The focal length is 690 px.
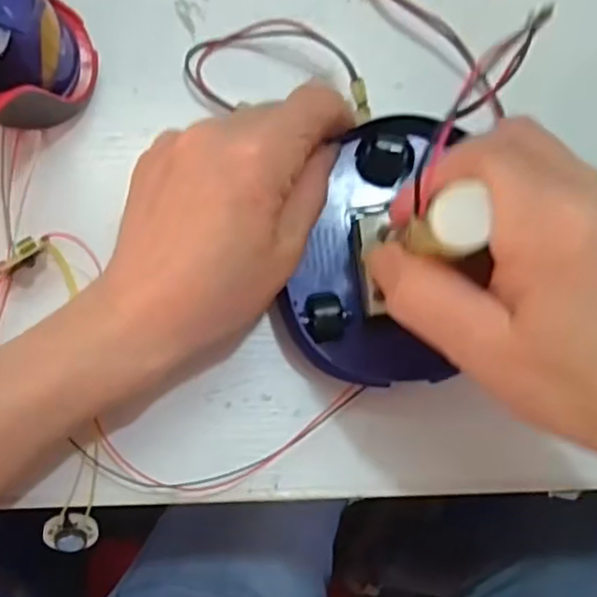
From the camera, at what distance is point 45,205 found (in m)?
0.317

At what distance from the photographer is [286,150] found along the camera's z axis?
0.264m

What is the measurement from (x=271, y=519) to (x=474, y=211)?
0.298 metres

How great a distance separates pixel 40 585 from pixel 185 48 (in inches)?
19.53

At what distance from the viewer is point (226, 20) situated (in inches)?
13.94

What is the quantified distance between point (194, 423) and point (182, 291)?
77 mm

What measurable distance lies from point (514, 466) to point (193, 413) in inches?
5.56

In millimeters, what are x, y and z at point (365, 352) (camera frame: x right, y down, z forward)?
(27, 26, 316)

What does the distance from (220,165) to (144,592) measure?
326 mm

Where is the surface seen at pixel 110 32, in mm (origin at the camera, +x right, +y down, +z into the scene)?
(-90, -118, 338)

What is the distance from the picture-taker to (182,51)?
346mm

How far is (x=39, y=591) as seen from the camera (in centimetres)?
59.2

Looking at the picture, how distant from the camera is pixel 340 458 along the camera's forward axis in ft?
1.047

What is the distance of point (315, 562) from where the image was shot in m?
0.501

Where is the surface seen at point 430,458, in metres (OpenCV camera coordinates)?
(0.058, 0.075, 0.319)

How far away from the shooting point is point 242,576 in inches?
17.86

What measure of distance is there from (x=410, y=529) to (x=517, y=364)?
0.715 m

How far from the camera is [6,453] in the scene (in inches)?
9.37
